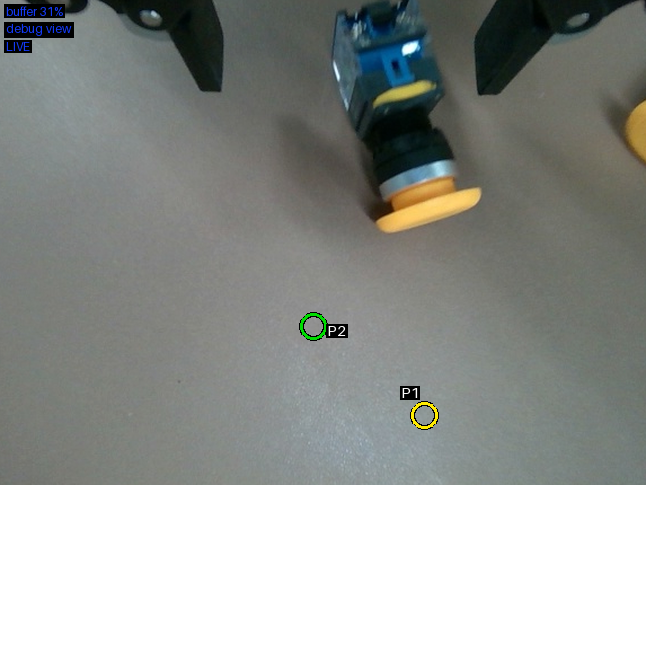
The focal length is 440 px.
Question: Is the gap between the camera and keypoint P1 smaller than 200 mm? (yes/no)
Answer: Yes.

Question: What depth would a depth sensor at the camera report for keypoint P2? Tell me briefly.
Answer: I'd say 174 mm.

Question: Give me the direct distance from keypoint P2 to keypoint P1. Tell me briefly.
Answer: Approximately 56 mm.

